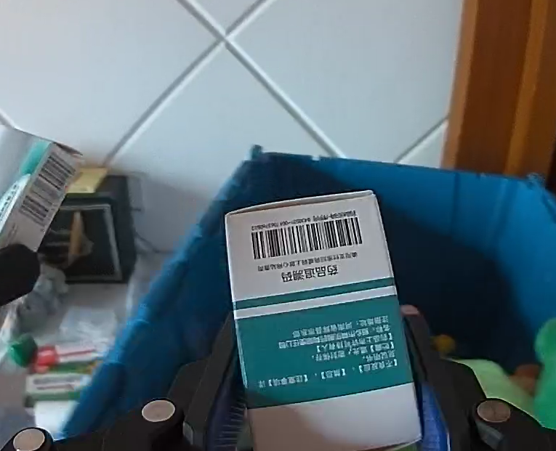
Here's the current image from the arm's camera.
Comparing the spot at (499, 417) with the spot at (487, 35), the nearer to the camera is the spot at (499, 417).
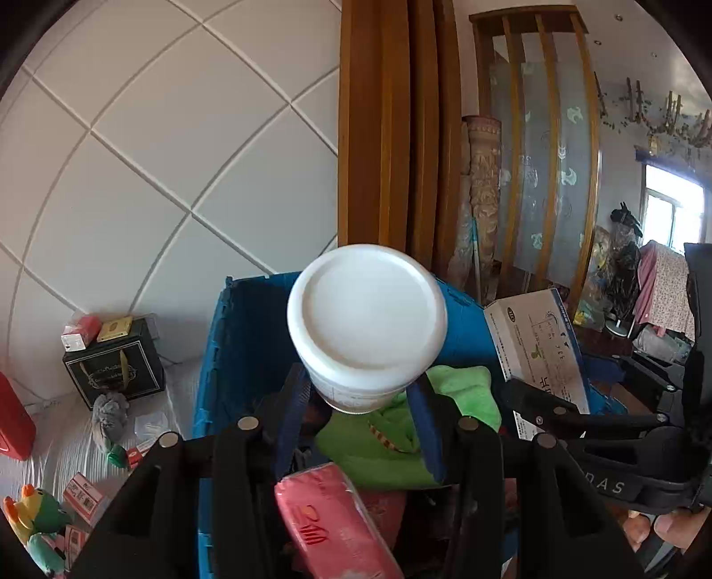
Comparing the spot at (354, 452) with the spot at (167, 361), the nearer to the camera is the spot at (354, 452).
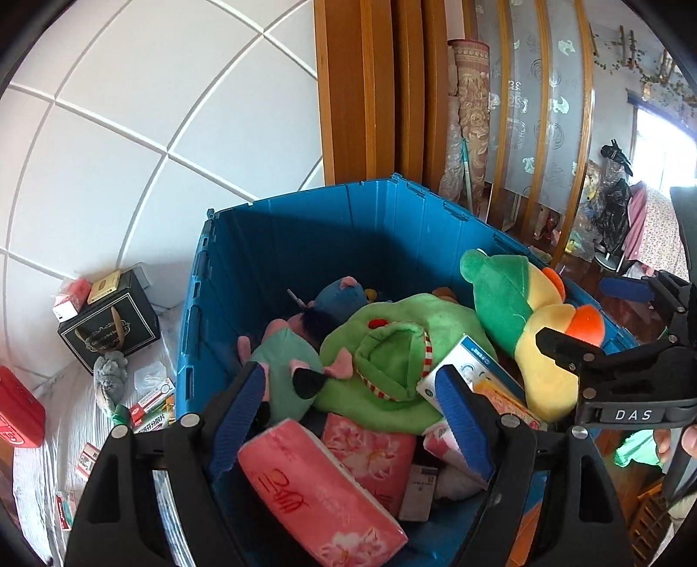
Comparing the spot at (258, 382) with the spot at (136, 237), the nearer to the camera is the spot at (258, 382).
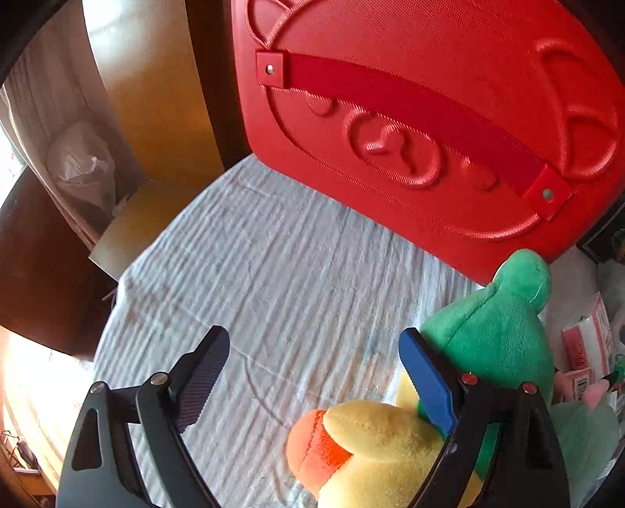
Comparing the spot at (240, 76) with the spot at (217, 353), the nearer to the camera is the spot at (217, 353).
